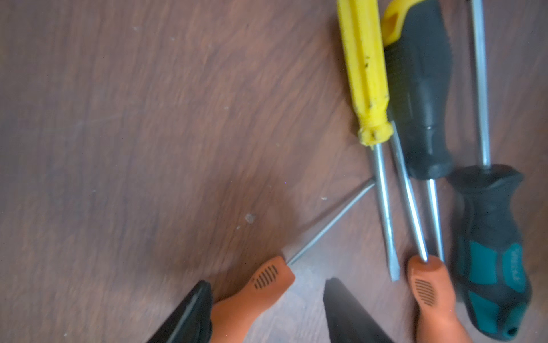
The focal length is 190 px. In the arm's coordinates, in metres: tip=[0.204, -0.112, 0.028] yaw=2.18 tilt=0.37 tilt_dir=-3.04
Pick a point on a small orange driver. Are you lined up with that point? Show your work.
Small orange driver: pixel (237, 310)
Spot straight below the gripper: (267, 272)
Offset right in the image ≈ -0.016 m
Offset up in the image ≈ -0.017 m
Image right, in the arm's axes = (cos(yaw), sin(yaw)) = (cos(2.18), sin(2.18)) = (-0.572, 0.820)
Image up, in the arm's axes = (-sin(yaw), cos(yaw)) = (-0.820, -0.572)
Move = offset right × image right + offset up × image up = -0.016 × (-0.572, 0.820) + (-0.017) × (-0.820, -0.572) = (0.023, -0.003) m
Target = tip + move = (0.204, -0.112) + (0.023, -0.003) = (0.227, -0.115) m
Distance to move = √(0.023² + (-0.003)²) = 0.023 m
Lined up (within 0.02 m)? 0.023 ≥ 0.02, so no
